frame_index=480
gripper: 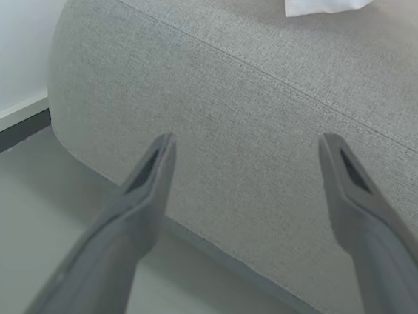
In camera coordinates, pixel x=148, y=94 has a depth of 36.0 centimetres.
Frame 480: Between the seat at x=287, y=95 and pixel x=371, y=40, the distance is 12.5 centimetres.
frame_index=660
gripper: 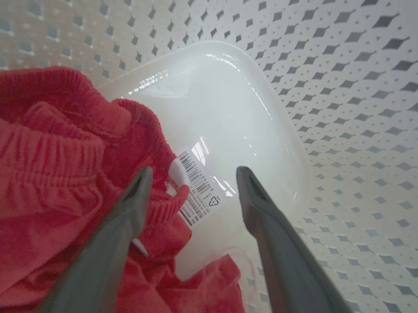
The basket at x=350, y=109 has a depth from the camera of 14.7 centimetres.
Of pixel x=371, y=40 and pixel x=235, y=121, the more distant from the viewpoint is pixel x=235, y=121.
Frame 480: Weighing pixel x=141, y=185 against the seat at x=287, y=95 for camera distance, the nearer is pixel x=141, y=185.
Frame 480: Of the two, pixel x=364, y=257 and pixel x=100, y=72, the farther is pixel x=100, y=72.
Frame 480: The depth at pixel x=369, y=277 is 8.0 centimetres.
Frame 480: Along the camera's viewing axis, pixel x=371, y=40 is 35.2 centimetres out.
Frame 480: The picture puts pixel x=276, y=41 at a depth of 33.0 centimetres.
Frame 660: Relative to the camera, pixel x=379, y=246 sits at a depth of 13.1 centimetres.
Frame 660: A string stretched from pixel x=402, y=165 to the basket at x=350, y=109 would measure 4.7 centimetres.
